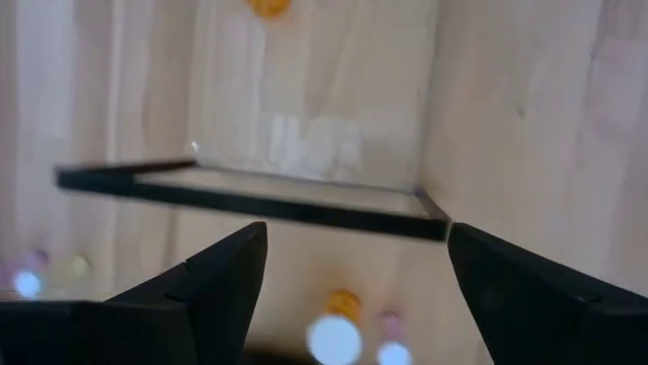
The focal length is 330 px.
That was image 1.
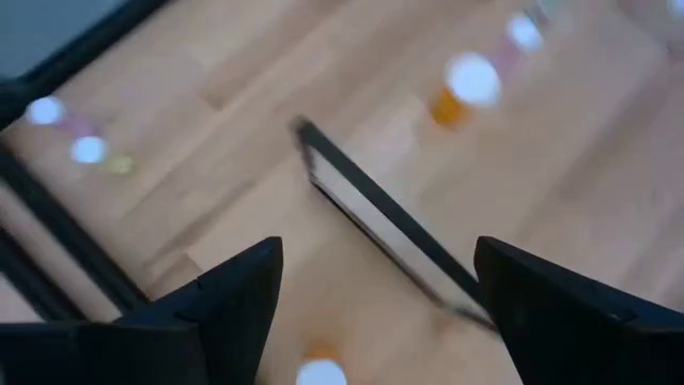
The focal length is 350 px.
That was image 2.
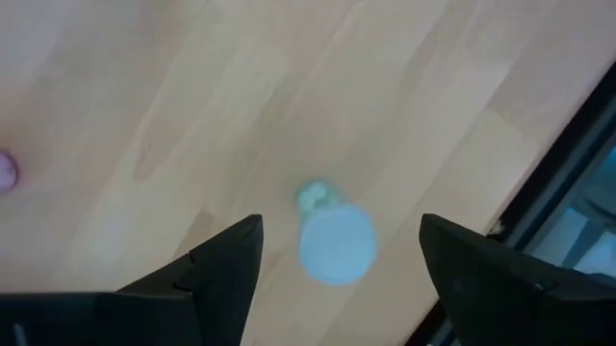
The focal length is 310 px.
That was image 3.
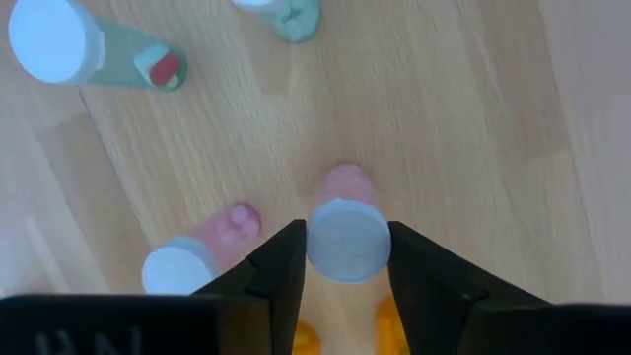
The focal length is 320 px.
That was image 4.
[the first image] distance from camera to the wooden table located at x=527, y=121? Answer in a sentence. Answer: I'd say 0.302 meters.
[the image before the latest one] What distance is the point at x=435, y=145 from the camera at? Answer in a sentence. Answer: It's roughly 0.165 meters from the lens.
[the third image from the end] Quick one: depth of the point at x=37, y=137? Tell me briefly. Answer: Roughly 0.374 meters from the viewpoint.
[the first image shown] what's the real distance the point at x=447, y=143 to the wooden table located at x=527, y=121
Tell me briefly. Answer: 0.074 meters
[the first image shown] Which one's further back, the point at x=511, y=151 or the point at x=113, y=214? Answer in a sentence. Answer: The point at x=113, y=214 is farther.
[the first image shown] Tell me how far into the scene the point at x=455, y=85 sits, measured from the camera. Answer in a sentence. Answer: It's roughly 0.307 meters from the lens.
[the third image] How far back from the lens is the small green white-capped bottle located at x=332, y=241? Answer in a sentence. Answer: It's 0.101 meters away.
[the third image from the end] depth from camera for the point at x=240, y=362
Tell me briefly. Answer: Maybe 0.077 meters.
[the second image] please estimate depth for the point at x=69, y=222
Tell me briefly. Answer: Looks like 0.353 meters.
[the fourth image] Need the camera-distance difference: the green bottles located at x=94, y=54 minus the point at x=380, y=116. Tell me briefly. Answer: Approximately -0.046 meters.
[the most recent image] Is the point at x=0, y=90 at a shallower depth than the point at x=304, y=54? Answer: no
